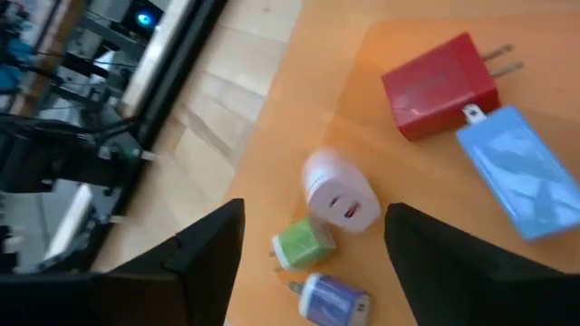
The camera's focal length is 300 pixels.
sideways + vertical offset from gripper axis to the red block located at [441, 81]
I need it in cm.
In the tool frame, pointing the fingers straight at the red block located at [441, 81] calls for a shift of 8 centimetres to the right and 4 centimetres up.
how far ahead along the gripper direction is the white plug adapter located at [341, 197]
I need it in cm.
About 6 centimetres, forward only.
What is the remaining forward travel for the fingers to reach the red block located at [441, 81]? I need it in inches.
3 inches or so.
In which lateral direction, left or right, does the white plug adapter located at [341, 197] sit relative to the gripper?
Should be right.
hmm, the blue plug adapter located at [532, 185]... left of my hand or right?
Right, no doubt.
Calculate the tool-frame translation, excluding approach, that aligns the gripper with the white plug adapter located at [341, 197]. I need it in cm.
It's 2 centimetres to the right and 3 centimetres down in the gripper's frame.
